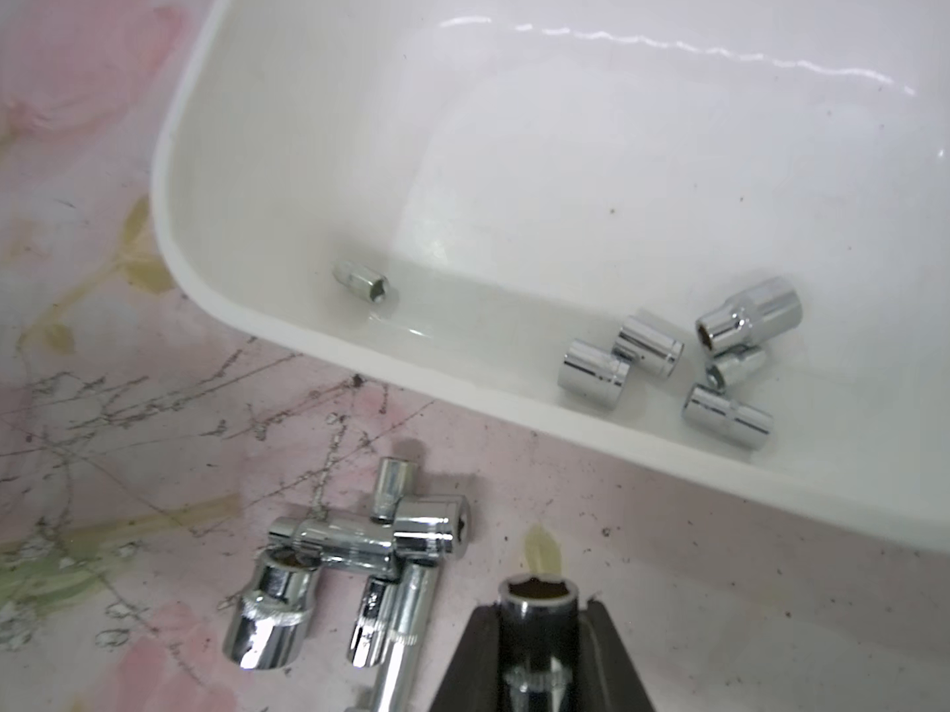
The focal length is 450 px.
distance from the small chrome socket seen at (594, 370) to the white rounded plastic storage box seen at (586, 155) is roughly 82 millimetres
The real-world width of the small chrome socket seen at (594, 370) is close to 22 millimetres.
Seen from the camera, the small chrome socket seen at (594, 370) lies at a depth of 154 millimetres.
